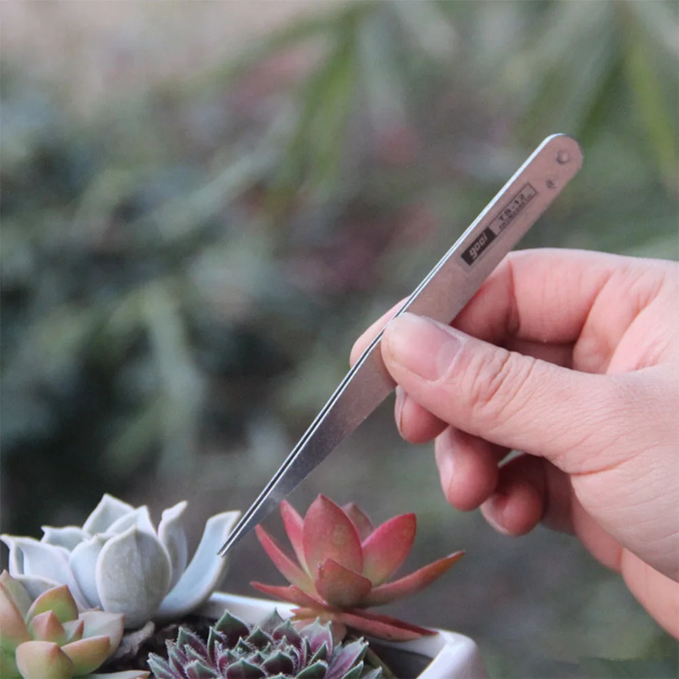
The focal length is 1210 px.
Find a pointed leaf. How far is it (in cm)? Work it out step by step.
Pixel: (201, 568)
Opposite edges: (173, 617), (233, 511)
Span in pixels = √((233 − 173)² + (617 − 511)²) = 122 px
Actual span ≈ 2.7 cm
Depth = focal length × actual span ÷ span in pixels = 1210 × 2.7 ÷ 122 = 26.8 cm
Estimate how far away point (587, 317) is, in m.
0.334
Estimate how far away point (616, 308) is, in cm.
31.8
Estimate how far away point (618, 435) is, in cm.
26.2
